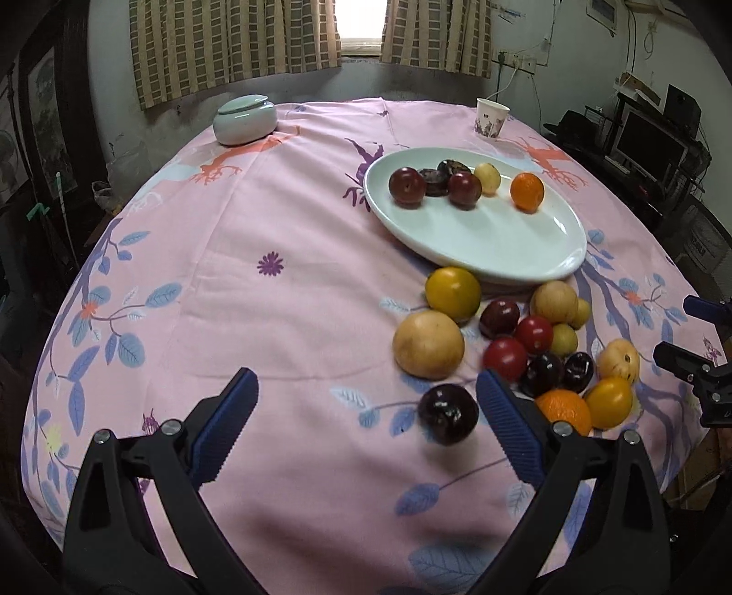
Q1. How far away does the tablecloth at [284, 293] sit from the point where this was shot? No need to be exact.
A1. Its depth is about 22 cm.

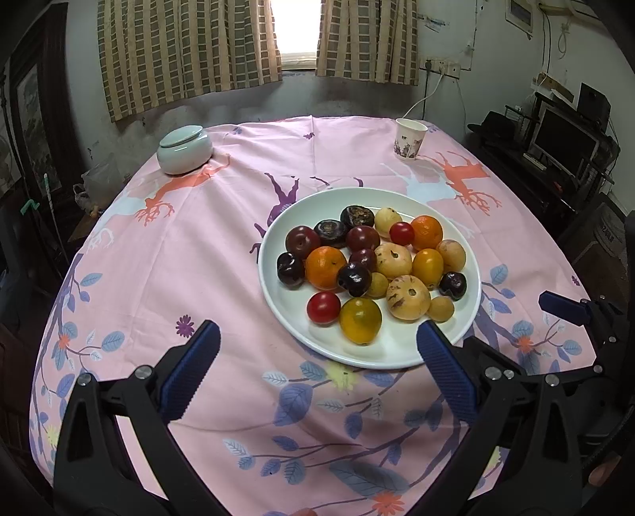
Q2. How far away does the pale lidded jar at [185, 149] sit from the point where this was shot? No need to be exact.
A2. Its depth is about 43 cm.

